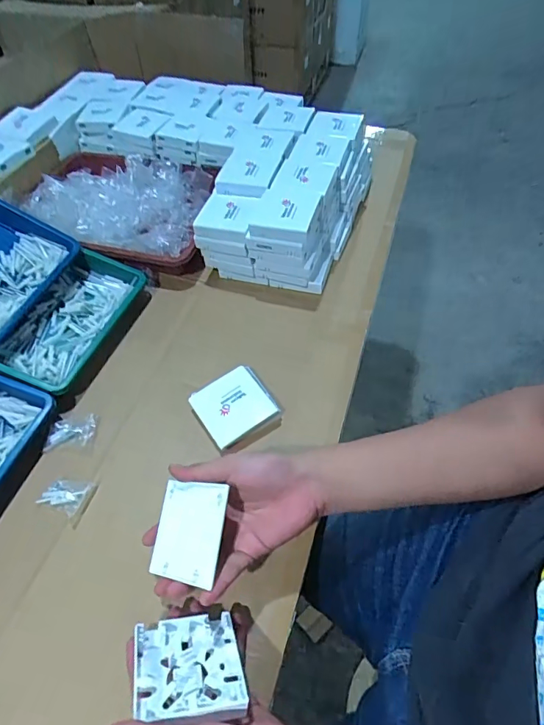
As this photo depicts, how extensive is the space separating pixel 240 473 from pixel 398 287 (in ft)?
5.67

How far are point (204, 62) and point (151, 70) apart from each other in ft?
0.48

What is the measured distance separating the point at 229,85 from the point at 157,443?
0.68 meters

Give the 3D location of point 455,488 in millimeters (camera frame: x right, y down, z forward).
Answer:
(166, 114, 401)

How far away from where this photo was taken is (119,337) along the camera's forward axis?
635 mm

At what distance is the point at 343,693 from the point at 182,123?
3.948 feet

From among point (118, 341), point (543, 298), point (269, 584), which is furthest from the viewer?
point (543, 298)

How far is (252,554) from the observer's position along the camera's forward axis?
39.9 centimetres

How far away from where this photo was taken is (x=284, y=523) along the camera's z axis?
16.04 inches

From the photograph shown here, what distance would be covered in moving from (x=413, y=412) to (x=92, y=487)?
1.10 metres

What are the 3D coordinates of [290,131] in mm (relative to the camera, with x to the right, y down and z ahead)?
(28, -364, 698)

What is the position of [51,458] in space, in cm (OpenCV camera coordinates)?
(-26.9, 11.7, 54.1)

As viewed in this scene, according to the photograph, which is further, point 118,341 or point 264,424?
point 118,341

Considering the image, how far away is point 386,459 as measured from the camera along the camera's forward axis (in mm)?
406

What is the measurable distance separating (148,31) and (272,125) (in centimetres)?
31.9

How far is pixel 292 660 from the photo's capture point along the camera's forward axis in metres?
1.00

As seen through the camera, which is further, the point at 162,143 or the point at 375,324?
the point at 375,324

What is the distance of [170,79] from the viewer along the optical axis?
2.836 feet

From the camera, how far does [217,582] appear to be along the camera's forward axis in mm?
378

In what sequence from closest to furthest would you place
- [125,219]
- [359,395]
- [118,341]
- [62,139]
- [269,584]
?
[269,584] → [118,341] → [125,219] → [62,139] → [359,395]

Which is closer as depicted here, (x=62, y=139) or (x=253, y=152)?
(x=253, y=152)

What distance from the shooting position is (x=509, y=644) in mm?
278

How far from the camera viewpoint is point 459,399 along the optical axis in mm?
1443
